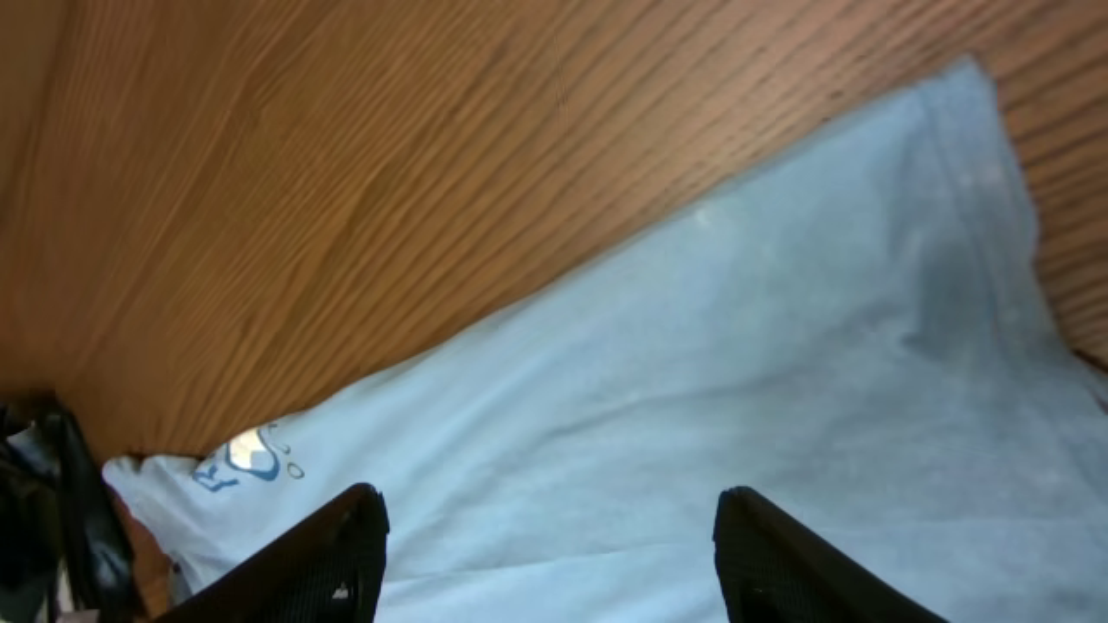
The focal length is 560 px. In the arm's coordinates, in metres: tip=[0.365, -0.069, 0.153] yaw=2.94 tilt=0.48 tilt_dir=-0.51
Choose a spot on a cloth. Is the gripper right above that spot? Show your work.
Cloth: pixel (802, 348)
Spot straight below the gripper: (722, 296)
Offset right in the image ≈ 0.033 m
Offset up in the image ≈ -0.017 m
Image right, in the arm's axes = (cos(yaw), sin(yaw)) = (cos(2.94), sin(2.94)) = (-0.980, 0.200)
Image up, in the arm's axes = (-sin(yaw), cos(yaw)) = (-0.200, -0.980)
Move = offset right · image right + offset up · image up = 0.033 · (-0.980, 0.200) + (-0.017) · (-0.200, -0.980) = (-0.029, 0.023) m
New position = tip + move = (0.365, -0.069) + (-0.029, 0.023) = (0.336, -0.046) m
Distance to move = √((-0.029)² + 0.023²) = 0.037 m
Lined up (within 0.02 m)? 0.037 ≥ 0.02, so no
